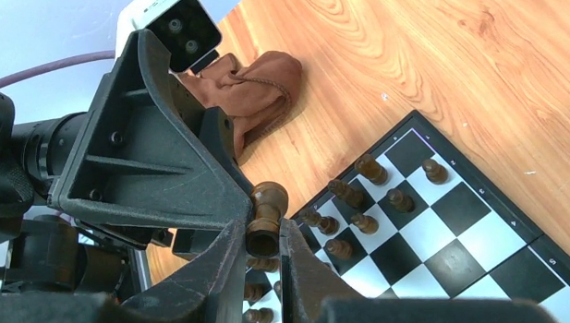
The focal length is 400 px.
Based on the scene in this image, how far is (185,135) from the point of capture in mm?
177

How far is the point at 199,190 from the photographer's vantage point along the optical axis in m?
0.165

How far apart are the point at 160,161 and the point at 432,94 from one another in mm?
273

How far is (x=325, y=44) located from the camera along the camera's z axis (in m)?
0.458

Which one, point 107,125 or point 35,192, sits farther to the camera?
point 35,192

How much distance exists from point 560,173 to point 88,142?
12.15 inches

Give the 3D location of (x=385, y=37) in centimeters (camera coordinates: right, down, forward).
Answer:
(10.3, -12.8, 41.5)

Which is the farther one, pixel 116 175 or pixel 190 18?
pixel 190 18

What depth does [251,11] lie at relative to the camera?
1.820ft

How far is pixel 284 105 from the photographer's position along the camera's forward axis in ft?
1.458

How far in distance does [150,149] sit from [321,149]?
9.84 inches

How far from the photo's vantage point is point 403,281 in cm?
30.7

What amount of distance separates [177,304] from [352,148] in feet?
1.104

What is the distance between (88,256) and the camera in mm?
471

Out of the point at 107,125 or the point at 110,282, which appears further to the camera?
the point at 110,282

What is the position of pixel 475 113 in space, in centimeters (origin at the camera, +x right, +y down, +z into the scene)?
(16.0, -4.0, 33.7)

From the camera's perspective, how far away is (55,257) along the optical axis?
0.420 m
